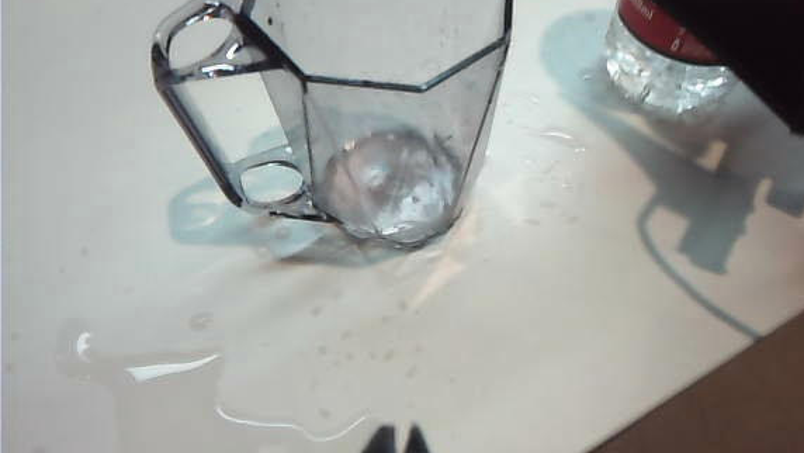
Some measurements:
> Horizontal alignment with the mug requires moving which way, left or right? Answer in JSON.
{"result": "left"}
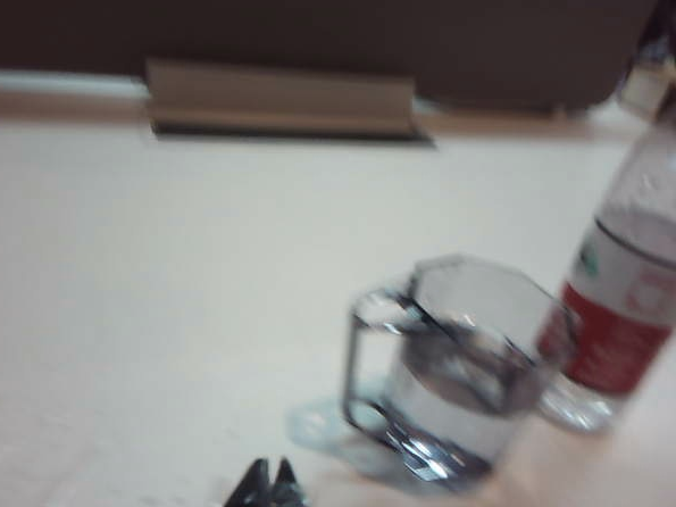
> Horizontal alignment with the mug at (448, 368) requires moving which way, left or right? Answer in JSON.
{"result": "right"}
